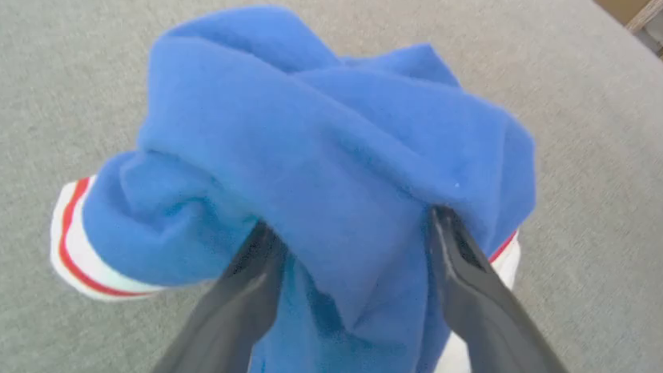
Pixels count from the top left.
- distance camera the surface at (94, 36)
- Around 23.2 cm.
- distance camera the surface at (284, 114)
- Around 9.1 cm.
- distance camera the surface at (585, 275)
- Around 23.5 cm.
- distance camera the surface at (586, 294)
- Around 23.0 cm.
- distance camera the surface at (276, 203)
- Around 8.8 cm.
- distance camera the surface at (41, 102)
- Around 20.1 cm.
